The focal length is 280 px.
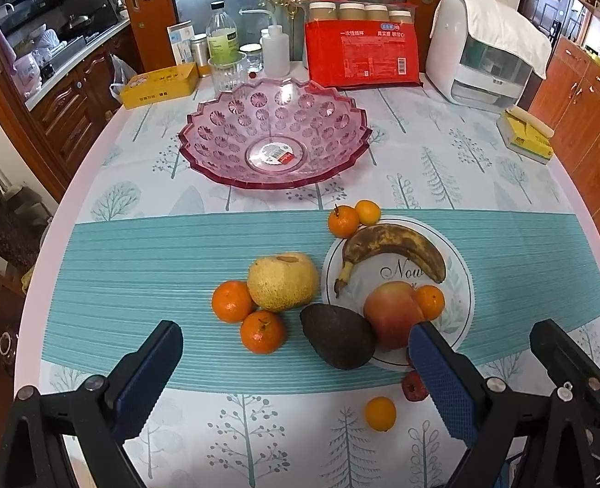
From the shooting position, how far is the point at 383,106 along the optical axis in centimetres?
52.5

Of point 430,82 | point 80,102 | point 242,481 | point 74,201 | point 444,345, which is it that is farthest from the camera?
point 80,102

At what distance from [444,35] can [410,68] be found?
0.13m

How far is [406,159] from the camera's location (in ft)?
1.44

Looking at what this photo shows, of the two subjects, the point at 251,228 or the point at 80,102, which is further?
the point at 80,102

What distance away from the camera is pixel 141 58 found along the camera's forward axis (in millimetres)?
600

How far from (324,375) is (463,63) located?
0.66m

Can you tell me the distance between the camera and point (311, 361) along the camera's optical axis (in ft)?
0.92

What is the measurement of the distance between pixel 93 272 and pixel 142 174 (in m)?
0.19

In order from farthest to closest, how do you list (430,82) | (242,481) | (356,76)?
(430,82) > (356,76) > (242,481)

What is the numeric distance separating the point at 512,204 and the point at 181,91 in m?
0.72

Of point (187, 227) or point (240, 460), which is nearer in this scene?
point (240, 460)

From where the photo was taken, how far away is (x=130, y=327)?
11.33 inches

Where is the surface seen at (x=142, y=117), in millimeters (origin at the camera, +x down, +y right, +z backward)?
(-282, -349, -513)

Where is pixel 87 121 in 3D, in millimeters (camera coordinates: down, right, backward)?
(-697, -1199, -1151)

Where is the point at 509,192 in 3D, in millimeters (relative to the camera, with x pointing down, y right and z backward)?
(-97, 393, -417)

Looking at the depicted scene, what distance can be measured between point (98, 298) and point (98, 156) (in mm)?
325

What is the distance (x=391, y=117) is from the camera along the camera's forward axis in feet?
1.66

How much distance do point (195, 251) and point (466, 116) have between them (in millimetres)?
644

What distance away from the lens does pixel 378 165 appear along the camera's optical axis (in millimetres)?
430

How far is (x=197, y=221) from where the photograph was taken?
1.209 ft

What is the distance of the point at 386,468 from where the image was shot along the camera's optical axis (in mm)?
216

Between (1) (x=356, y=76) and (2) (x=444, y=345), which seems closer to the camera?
(2) (x=444, y=345)
